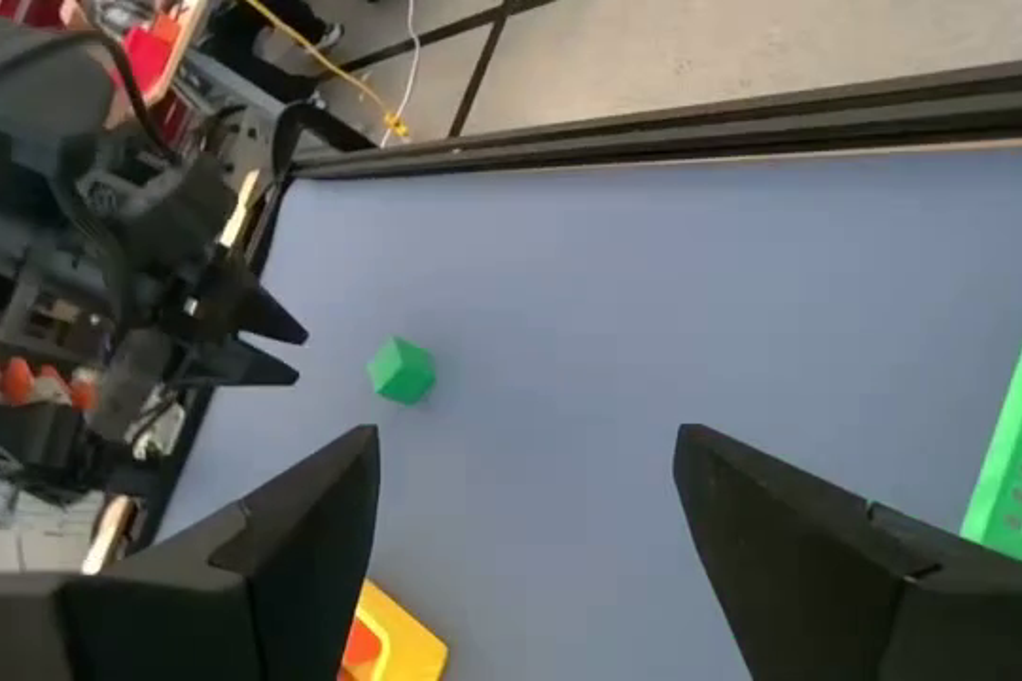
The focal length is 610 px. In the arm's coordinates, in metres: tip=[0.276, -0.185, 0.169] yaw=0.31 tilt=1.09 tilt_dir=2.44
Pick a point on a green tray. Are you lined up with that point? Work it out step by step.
Green tray: pixel (1019, 513)
Spot straight below the gripper: (843, 561)
Offset right in the image ≈ 0.056 m
Offset up in the image ≈ 0.000 m
Image right, in the arm's axes = (cos(yaw), sin(yaw)) = (cos(0.31), sin(0.31)) = (0.952, 0.305)
Image up, in the arm's axes = (-sin(yaw), cos(yaw)) = (-0.305, 0.952)
Move = offset right × image right + offset up × image up = 0.056 × (0.952, 0.305) + 0.000 × (-0.305, 0.952) = (0.053, 0.017) m
Target = tip + move = (0.276, -0.185) + (0.053, 0.017) = (0.329, -0.168) m
Length of the move = √(0.053² + 0.017²) = 0.056 m
Lined up (within 0.02 m)? 0.056 ≥ 0.02, so no
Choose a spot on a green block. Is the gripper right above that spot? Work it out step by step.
Green block: pixel (400, 367)
Spot straight below the gripper: (843, 561)
Offset right in the image ≈ -0.215 m
Offset up in the image ≈ 0.138 m
Image right, in the arm's axes = (cos(yaw), sin(yaw)) = (cos(0.31), sin(0.31)) = (0.952, 0.305)
Image up, in the arm's axes = (-sin(yaw), cos(yaw)) = (-0.305, 0.952)
Move = offset right × image right + offset up × image up = -0.215 × (0.952, 0.305) + 0.138 × (-0.305, 0.952) = (-0.247, 0.066) m
Target = tip + move = (0.276, -0.185) + (-0.247, 0.066) = (0.029, -0.119) m
Length of the move = √((-0.247)² + 0.066²) = 0.256 m
Lined up (within 0.02 m)? 0.256 ≥ 0.02, so no
